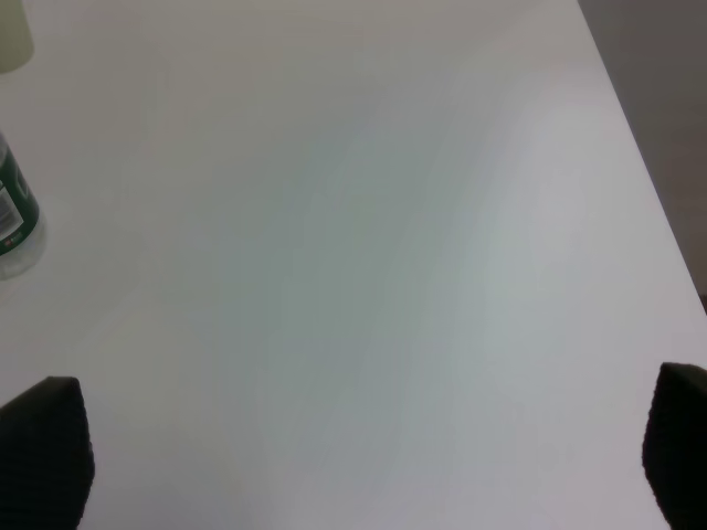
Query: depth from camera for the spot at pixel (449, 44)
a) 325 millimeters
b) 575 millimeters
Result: b
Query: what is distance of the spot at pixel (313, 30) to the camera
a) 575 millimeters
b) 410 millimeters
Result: a
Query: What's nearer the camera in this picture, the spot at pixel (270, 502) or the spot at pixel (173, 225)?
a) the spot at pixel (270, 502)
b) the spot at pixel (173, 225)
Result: a
